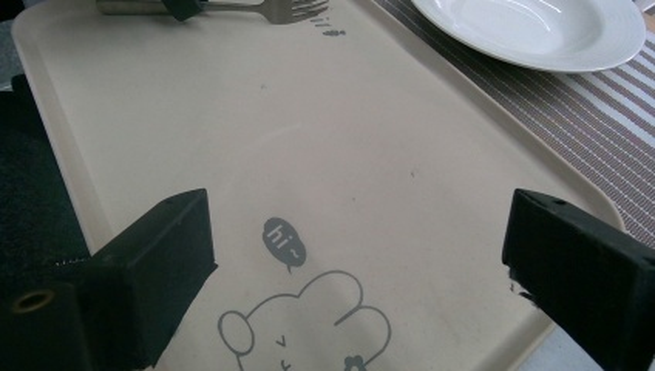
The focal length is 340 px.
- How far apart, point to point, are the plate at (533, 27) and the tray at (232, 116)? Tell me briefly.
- Looks like 0.285 m.
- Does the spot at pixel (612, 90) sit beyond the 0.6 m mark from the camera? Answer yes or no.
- No
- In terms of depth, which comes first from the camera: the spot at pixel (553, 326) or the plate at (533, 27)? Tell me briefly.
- The spot at pixel (553, 326) is the nearer one.
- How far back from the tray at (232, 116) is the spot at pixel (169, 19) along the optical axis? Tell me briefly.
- By about 0.047 m.
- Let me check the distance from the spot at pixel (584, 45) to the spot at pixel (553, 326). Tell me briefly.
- Roughly 0.234 m in a straight line.
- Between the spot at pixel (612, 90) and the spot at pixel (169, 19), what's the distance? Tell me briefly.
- roughly 0.378 m
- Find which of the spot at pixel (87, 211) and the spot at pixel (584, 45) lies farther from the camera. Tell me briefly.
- The spot at pixel (584, 45) is further away.
